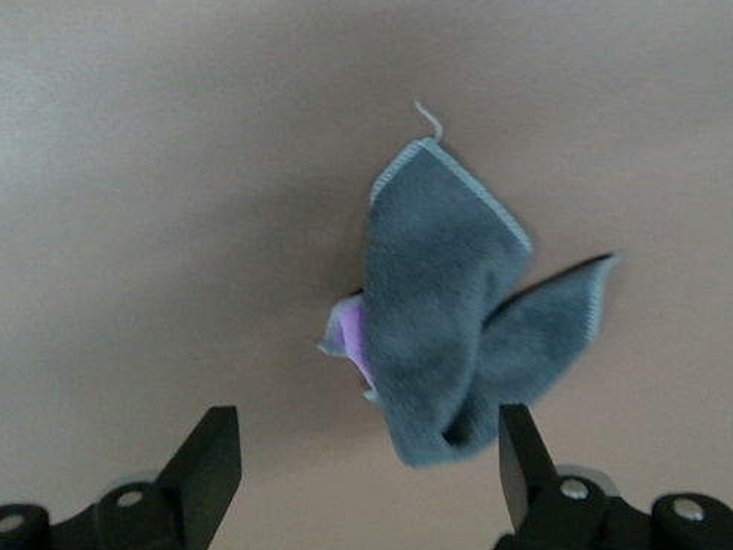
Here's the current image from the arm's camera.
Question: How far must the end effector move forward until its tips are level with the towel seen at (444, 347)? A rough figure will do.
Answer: I'd say 15 centimetres.

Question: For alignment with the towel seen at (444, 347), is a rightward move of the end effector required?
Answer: yep

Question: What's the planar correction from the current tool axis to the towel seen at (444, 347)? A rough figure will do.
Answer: It's 3 centimetres right and 3 centimetres down.

